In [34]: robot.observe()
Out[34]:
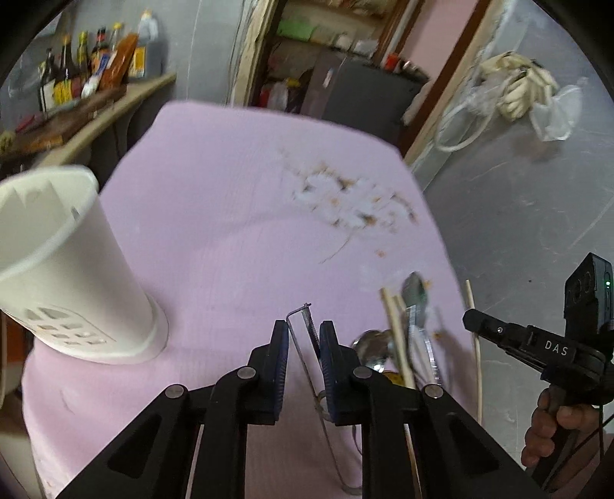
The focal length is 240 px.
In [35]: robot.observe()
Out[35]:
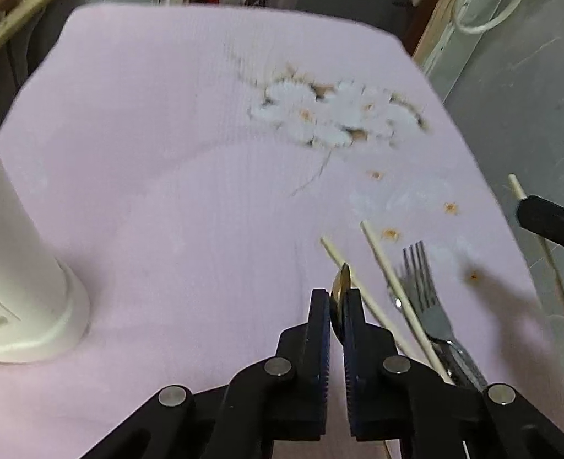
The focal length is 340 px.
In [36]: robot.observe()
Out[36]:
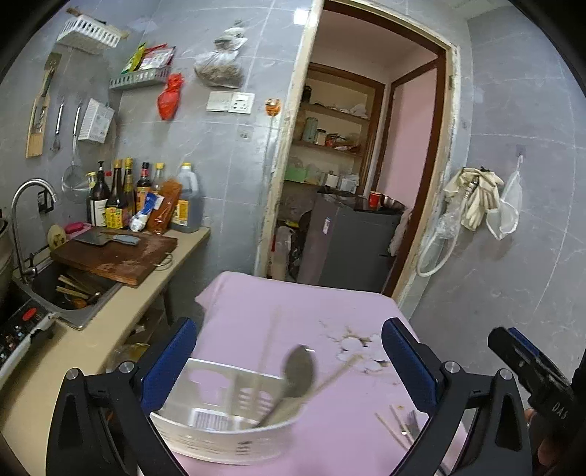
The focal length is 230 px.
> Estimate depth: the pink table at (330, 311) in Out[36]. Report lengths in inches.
20.4
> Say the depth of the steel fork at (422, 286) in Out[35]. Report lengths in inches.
8.3
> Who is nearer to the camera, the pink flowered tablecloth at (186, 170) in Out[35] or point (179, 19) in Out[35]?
pink flowered tablecloth at (186, 170) in Out[35]
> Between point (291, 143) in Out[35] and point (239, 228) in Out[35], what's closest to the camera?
point (239, 228) in Out[35]
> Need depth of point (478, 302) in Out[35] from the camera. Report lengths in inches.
8.3
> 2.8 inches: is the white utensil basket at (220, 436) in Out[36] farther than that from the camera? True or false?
true
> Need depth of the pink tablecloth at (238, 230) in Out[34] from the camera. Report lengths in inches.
8.7
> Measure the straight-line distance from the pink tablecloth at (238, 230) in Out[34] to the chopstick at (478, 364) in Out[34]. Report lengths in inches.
10.2
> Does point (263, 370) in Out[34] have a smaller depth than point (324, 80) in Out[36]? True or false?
true
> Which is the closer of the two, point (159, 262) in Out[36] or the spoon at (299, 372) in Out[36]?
spoon at (299, 372) in Out[36]
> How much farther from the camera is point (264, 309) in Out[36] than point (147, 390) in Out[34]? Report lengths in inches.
13.8
